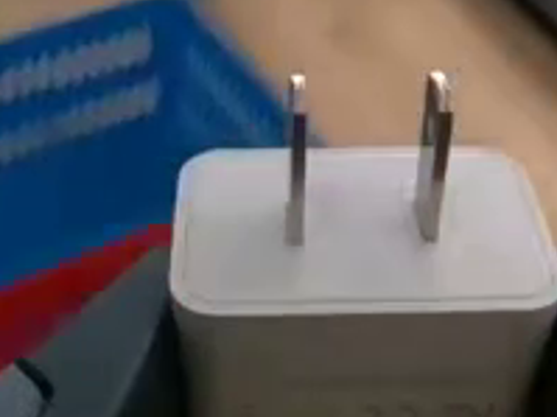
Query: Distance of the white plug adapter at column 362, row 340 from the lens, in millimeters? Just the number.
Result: 88
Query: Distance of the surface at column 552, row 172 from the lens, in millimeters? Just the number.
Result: 384
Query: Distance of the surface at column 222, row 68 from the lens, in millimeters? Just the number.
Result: 342
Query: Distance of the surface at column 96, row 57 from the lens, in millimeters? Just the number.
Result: 358
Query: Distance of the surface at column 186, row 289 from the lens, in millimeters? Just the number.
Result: 87
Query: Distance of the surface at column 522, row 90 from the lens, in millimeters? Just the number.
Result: 419
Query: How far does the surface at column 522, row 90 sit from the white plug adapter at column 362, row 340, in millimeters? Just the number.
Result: 353
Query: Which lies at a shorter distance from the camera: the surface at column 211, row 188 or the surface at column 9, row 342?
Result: surface at column 211, row 188
